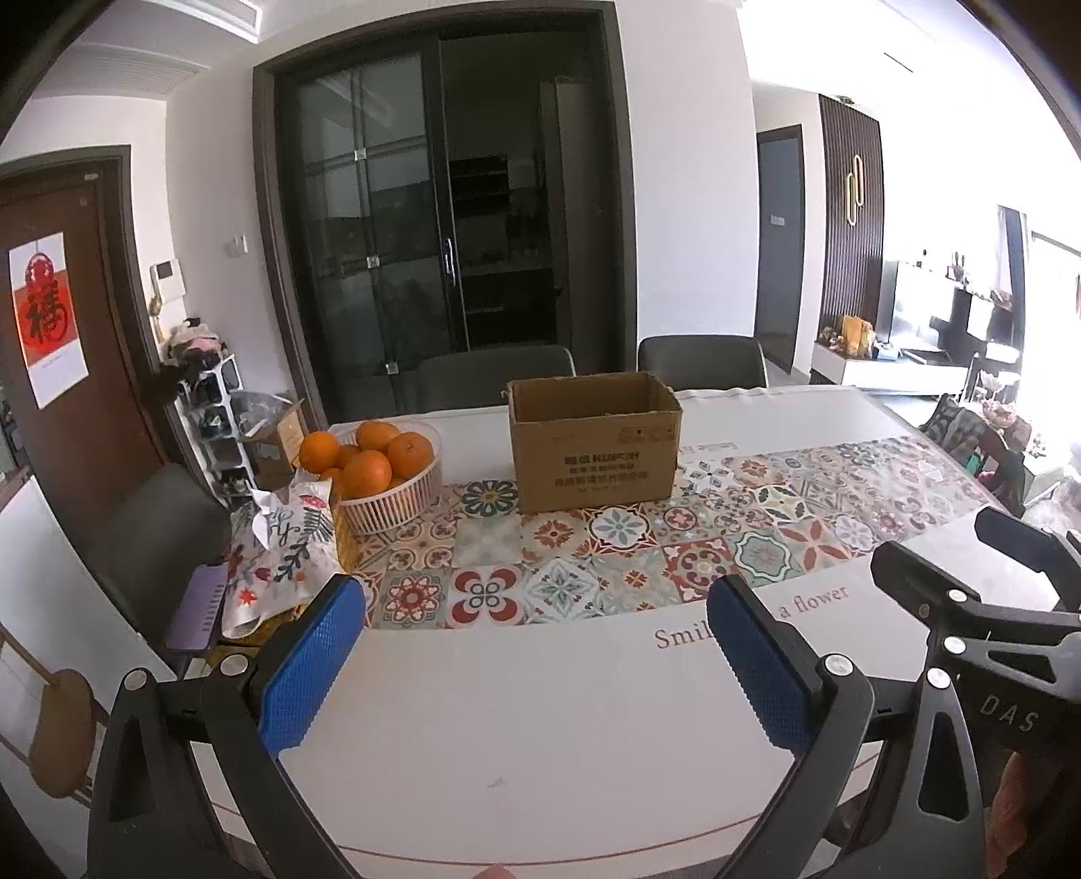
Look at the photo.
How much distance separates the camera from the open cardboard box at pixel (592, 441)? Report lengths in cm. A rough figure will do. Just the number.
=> 55
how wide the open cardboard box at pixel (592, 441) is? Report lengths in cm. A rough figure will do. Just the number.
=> 23
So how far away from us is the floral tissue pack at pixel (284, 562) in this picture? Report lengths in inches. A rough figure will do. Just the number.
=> 13
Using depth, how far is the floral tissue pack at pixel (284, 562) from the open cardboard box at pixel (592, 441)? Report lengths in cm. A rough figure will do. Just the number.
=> 40
